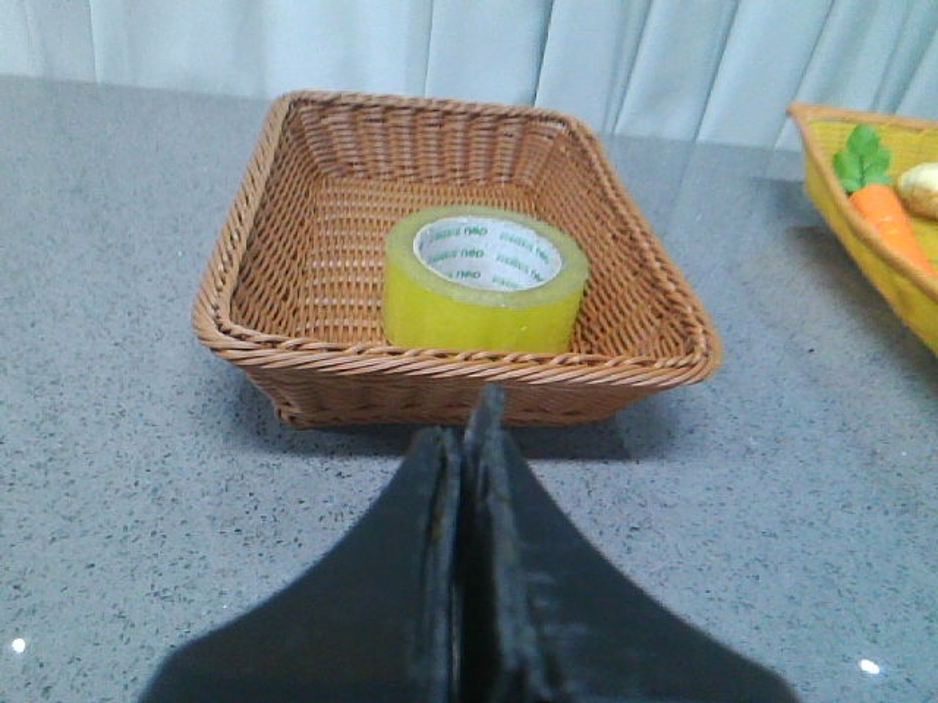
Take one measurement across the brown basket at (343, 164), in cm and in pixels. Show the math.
Real size ≈ 24.3 cm
Edges: (209, 261), (666, 255)
Apparent size = √((666 - 209)² + (261 - 255)²) = 457 px
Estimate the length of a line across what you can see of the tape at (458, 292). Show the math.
Real size ≈ 10.2 cm
Edges: (386, 273), (583, 282)
Apparent size = √((583 - 386)² + (282 - 273)²) = 197 px
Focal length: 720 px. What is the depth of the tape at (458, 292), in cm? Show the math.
Depth = focal length · real size / apparent size = 720 · 10.2 / 197 = 37.3 cm
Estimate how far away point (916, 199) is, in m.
0.625
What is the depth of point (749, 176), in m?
0.723
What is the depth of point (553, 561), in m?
0.078
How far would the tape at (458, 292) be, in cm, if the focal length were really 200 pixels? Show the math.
Depth = focal length · real size / apparent size = 200 · 10.2 / 197 = 10.4 cm
